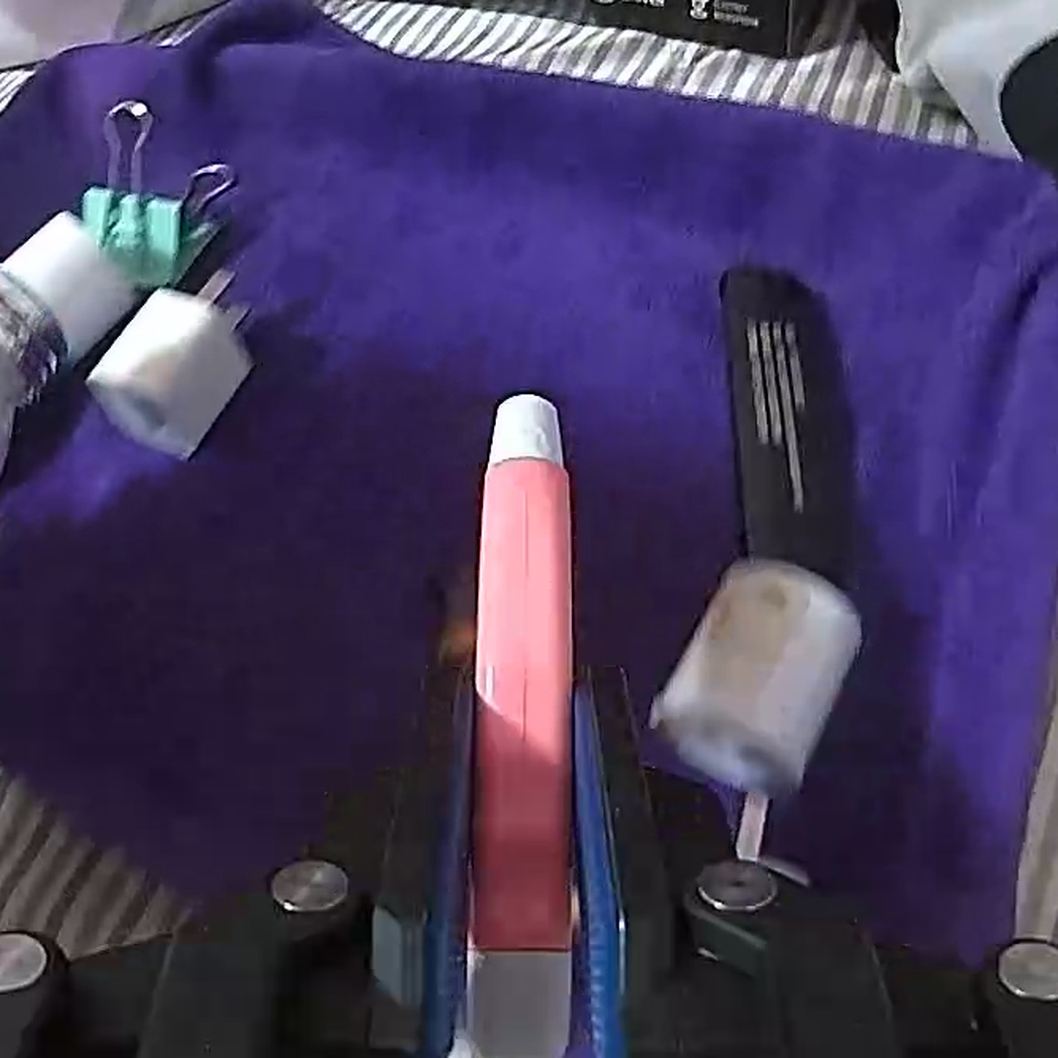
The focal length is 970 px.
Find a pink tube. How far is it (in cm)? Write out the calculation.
Position in the image: (528, 626)
Edges: (473, 731), (571, 733)
Size in pixels = sqrt((571 - 473)**2 + (733 - 731)**2) = 98 px
True size ~ 1.1 cm
Depth = focal length * true size / size in pixels = 970 * 1.1 / 98 = 10.9 cm
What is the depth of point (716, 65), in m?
0.304
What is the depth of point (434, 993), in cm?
6.7
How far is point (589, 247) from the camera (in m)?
0.253
